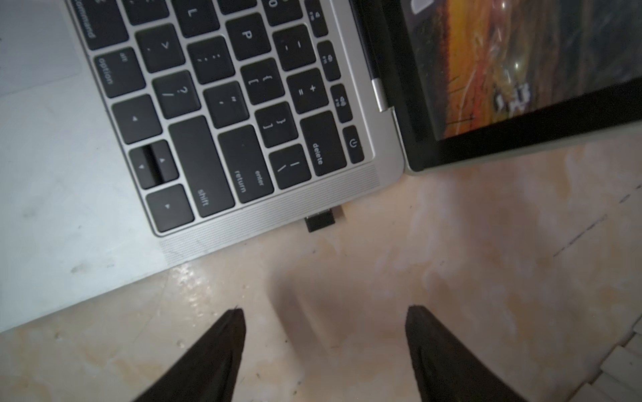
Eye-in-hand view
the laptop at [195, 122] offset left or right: Left 58 millimeters.
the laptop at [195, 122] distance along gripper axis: 40 millimeters.
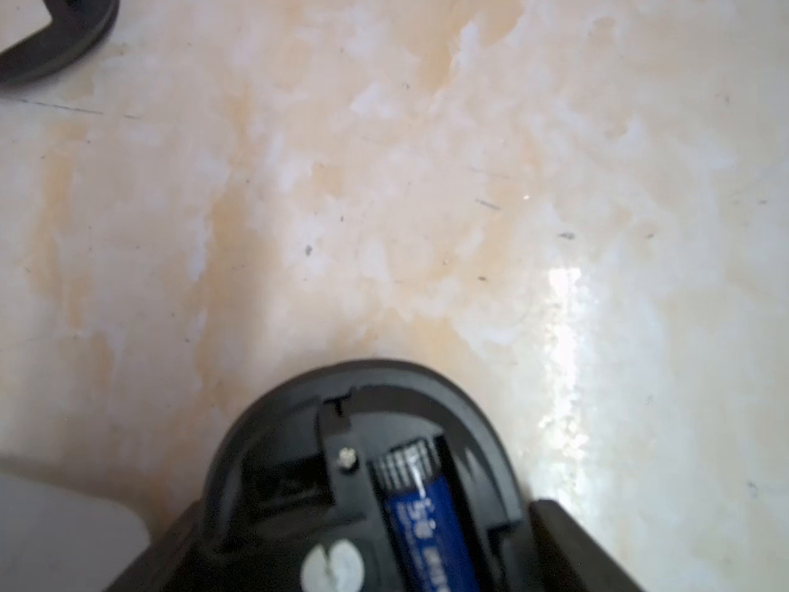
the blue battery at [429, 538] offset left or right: Right 10 millimeters.
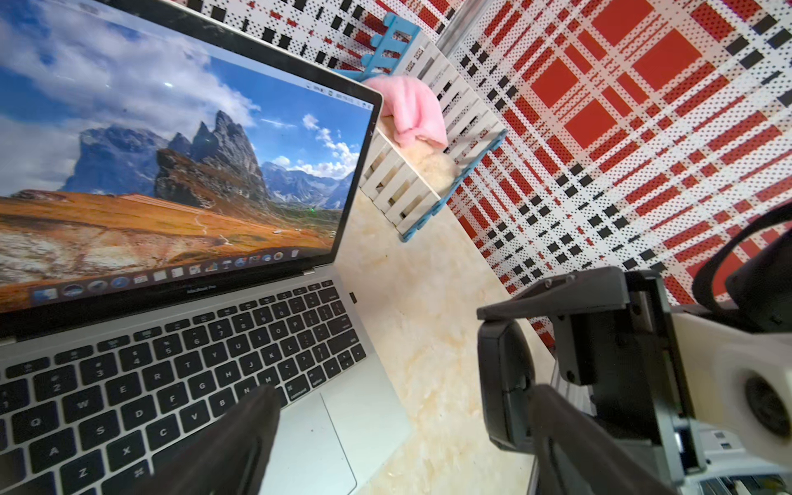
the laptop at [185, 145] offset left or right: Left 146 millimeters.
